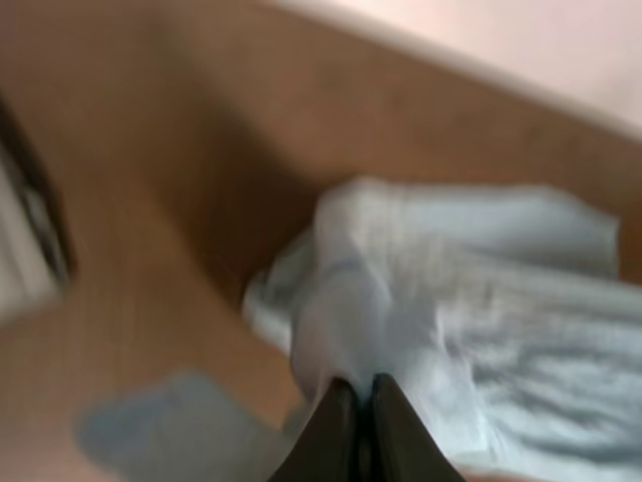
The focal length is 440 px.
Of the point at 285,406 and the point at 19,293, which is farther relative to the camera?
the point at 285,406

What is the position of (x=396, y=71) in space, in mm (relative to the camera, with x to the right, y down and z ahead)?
(102, -227, 576)

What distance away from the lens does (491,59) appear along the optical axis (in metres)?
0.617

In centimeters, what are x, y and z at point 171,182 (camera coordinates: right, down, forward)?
(-14.1, -5.6, 43.1)

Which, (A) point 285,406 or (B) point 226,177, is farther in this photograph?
(B) point 226,177

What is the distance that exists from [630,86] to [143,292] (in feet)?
2.524

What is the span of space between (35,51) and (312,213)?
0.293m

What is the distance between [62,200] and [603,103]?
0.801 metres

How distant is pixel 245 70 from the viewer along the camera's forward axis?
1.619 ft

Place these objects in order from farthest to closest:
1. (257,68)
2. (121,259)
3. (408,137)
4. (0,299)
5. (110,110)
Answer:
(408,137)
(257,68)
(110,110)
(121,259)
(0,299)

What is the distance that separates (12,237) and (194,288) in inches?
5.60

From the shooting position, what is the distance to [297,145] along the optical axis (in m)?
0.491

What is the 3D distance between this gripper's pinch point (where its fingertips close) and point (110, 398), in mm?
336

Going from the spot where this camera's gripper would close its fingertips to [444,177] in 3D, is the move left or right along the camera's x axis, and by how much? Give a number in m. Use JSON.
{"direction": "right", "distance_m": 0.153}

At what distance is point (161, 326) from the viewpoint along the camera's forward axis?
39.3cm

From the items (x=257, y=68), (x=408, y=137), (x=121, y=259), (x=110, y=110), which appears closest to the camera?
(x=121, y=259)

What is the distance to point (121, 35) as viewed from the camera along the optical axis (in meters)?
0.454

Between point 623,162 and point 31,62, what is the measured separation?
2.804 feet

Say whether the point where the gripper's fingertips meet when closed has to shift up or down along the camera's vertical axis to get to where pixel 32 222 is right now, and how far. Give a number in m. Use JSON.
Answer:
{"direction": "up", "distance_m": 0.047}

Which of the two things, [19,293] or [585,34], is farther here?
[585,34]

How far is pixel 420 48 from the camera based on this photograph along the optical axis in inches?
23.78

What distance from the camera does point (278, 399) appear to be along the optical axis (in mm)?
409

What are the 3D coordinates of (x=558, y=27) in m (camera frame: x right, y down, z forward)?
(0.322, -0.290, 0.557)

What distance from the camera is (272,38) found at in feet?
1.697

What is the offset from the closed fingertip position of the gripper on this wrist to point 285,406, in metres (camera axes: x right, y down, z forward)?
(-0.041, 0.120, 0.314)

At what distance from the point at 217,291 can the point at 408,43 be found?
0.428m

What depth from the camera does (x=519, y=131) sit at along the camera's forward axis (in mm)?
637
